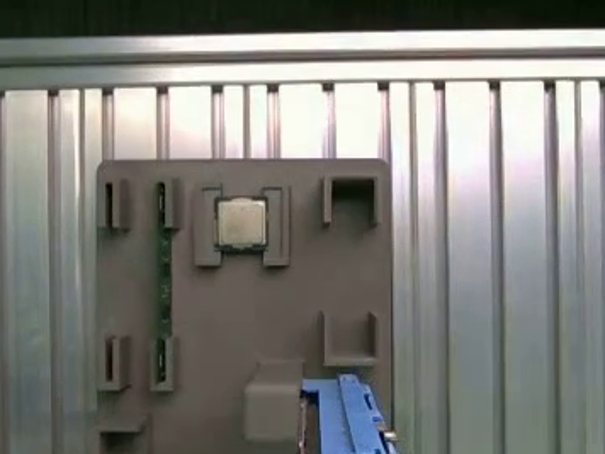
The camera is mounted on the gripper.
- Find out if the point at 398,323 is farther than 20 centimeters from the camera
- Yes
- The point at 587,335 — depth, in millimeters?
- 473 millimeters
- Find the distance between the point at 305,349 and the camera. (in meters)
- 0.467 meters
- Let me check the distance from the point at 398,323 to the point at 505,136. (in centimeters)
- 15.4 centimeters
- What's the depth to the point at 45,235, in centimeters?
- 48.3 centimeters
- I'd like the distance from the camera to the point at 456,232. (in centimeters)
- 47.9 centimeters
